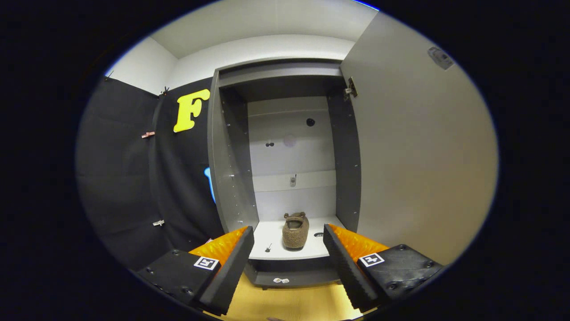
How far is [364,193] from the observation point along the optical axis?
13.11 inches

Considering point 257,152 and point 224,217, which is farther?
point 257,152

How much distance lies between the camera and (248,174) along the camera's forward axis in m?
0.541

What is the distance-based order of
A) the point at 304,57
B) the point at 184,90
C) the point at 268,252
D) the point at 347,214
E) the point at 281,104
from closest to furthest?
the point at 304,57 → the point at 268,252 → the point at 347,214 → the point at 281,104 → the point at 184,90

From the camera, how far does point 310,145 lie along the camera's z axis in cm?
59.0

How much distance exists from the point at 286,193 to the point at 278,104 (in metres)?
0.437

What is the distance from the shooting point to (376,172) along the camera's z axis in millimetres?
274

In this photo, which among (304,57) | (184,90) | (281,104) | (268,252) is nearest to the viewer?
(304,57)

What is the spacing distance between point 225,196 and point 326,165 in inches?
16.58

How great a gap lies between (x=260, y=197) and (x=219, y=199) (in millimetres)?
311

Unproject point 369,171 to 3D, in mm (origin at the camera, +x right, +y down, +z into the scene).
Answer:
(188, 13, 302)

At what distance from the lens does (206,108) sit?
2.334ft

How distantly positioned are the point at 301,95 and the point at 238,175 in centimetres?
45.2

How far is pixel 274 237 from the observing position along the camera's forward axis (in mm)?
453

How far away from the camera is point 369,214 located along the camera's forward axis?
0.296 m

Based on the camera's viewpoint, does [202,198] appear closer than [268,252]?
No

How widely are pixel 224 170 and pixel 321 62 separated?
0.452 m

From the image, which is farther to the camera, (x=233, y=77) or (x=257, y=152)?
(x=257, y=152)

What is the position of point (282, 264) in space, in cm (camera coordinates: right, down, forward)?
(-2.7, 47.7, 48.9)

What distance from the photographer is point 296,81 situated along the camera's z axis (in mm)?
387

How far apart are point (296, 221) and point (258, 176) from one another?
0.867 feet

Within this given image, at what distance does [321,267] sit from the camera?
44.4cm

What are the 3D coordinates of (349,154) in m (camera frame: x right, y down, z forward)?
(0.188, -0.043, 0.417)
